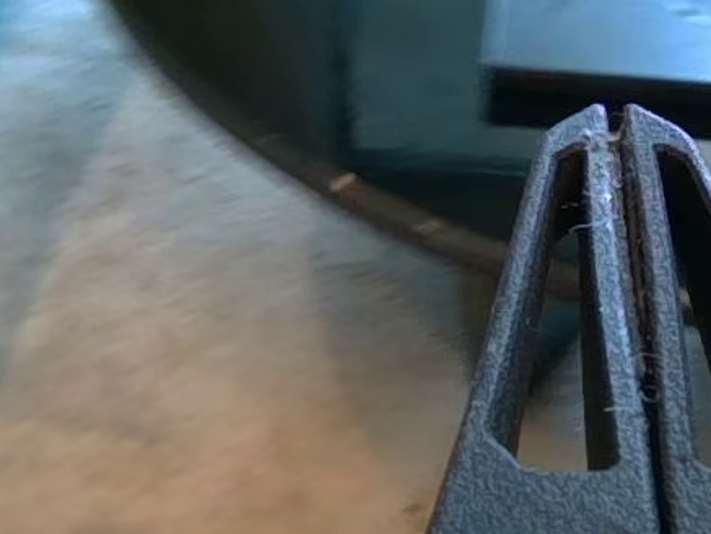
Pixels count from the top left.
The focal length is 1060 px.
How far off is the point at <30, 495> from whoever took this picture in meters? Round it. 0.91
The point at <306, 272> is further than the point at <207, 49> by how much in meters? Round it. 0.47
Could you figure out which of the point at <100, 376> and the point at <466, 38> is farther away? point at <100, 376>
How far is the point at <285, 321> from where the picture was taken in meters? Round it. 1.01
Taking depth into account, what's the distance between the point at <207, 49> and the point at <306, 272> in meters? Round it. 0.48
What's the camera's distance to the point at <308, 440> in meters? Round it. 0.93
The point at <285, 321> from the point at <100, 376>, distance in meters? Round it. 0.17
